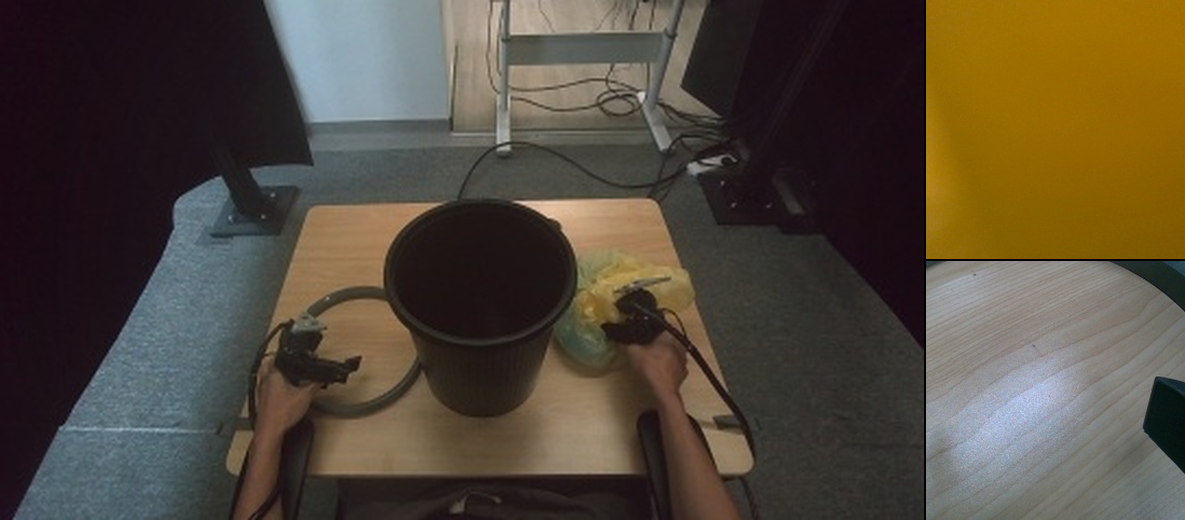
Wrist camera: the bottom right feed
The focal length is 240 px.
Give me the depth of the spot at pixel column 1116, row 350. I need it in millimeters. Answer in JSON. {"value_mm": 150}
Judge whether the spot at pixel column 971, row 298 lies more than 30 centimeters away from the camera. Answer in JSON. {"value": false}
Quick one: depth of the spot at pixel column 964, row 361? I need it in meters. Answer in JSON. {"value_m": 0.127}
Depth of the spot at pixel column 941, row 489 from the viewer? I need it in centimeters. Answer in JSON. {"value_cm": 9.9}
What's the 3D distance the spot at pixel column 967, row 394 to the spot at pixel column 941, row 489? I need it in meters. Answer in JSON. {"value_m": 0.048}
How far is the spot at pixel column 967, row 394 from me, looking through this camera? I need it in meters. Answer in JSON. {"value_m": 0.119}
